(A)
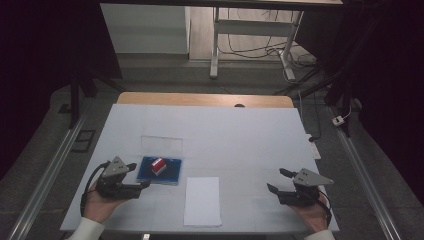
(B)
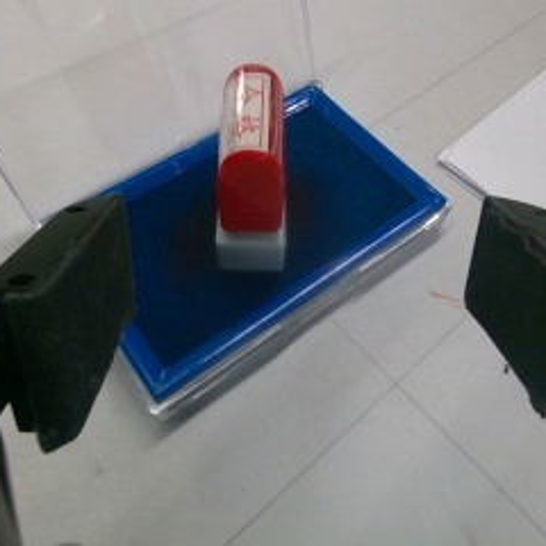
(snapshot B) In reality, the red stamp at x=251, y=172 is 0.7 inches wide.
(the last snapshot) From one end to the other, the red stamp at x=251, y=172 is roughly 2.6 inches.
